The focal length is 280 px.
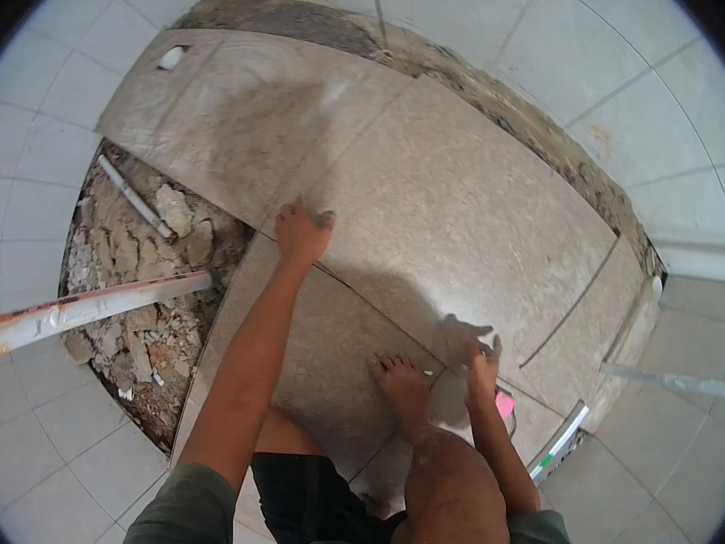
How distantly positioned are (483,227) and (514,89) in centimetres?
45.1

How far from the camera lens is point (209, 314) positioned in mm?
725

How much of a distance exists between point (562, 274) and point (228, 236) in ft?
2.888

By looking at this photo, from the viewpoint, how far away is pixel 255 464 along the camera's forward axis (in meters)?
0.457

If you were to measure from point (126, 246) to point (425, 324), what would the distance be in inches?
37.39

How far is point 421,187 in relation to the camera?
1.783 ft

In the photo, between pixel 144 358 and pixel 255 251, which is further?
pixel 144 358

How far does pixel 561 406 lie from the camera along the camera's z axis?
21.36 inches

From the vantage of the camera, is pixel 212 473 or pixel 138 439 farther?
pixel 138 439

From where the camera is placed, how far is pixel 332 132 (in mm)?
552

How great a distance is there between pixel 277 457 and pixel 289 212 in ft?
1.591

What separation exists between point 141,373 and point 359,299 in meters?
0.959

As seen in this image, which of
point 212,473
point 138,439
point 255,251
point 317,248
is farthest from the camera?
point 138,439

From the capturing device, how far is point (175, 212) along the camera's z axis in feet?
2.298

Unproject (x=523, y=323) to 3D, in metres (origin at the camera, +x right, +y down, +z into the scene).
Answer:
(0.366, 0.110, 0.549)

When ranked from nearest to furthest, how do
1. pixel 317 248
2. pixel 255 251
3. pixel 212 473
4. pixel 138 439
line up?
pixel 212 473
pixel 317 248
pixel 255 251
pixel 138 439

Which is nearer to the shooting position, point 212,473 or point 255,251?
point 212,473

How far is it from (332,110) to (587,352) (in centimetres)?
86.4

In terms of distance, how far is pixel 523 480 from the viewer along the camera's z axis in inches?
10.91

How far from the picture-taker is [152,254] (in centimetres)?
72.4

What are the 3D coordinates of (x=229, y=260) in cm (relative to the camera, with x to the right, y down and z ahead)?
(-36.9, -3.6, 71.5)

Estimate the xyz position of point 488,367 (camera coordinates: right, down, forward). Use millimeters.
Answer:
(210, 155, 410)

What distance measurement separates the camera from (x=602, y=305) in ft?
1.728
